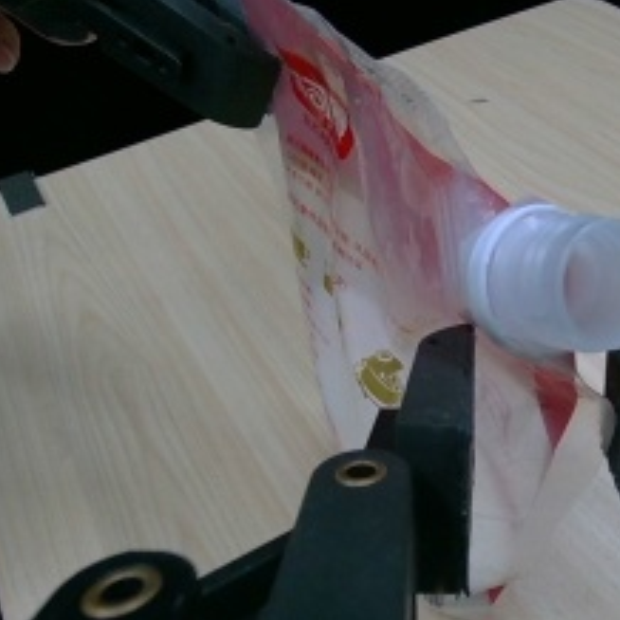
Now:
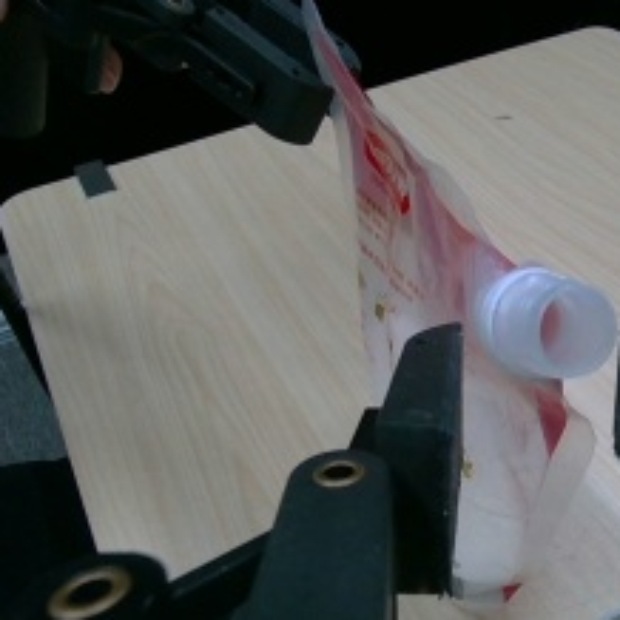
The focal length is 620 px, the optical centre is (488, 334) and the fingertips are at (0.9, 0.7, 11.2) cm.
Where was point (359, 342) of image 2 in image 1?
[308, 347]
